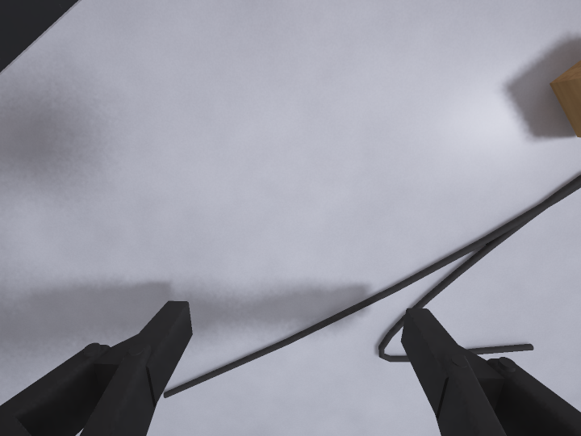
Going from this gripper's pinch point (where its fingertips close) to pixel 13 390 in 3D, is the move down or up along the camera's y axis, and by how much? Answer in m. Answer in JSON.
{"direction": "down", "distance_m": 0.056}

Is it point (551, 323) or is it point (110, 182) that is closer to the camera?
point (110, 182)

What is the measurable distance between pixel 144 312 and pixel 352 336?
0.112 meters

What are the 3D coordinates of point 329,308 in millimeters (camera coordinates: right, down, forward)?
(21, 48, 148)

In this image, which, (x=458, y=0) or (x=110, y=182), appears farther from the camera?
(x=110, y=182)

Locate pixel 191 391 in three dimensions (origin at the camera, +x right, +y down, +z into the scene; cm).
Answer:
(-5.8, 10.2, 16.5)

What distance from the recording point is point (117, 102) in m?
0.117

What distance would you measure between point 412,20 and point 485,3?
0.090ft

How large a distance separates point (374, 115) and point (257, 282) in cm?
9.6

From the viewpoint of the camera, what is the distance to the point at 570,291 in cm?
14.4

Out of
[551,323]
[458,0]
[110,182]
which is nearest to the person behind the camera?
[458,0]

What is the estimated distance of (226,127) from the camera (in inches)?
4.73

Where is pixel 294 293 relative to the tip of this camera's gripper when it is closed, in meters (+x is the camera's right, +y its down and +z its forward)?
(0.000, -0.007, 0.021)

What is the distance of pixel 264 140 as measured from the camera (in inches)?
4.79

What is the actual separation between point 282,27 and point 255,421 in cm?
21.0

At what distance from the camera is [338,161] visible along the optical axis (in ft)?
0.408

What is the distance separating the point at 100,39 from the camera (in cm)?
11.0

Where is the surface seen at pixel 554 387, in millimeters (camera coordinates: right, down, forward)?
(155, 99, 163)

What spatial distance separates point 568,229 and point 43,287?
262mm

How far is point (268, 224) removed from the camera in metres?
0.133

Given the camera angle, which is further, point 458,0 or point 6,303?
point 6,303

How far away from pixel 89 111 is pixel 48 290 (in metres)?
0.096

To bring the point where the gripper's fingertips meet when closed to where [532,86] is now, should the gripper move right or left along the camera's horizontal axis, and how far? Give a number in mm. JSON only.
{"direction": "right", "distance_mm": 97}

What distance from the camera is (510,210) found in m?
0.131

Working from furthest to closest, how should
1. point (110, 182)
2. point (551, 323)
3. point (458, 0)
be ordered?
point (551, 323), point (110, 182), point (458, 0)

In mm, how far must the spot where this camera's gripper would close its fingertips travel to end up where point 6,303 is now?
154

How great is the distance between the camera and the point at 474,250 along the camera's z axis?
0.137 meters
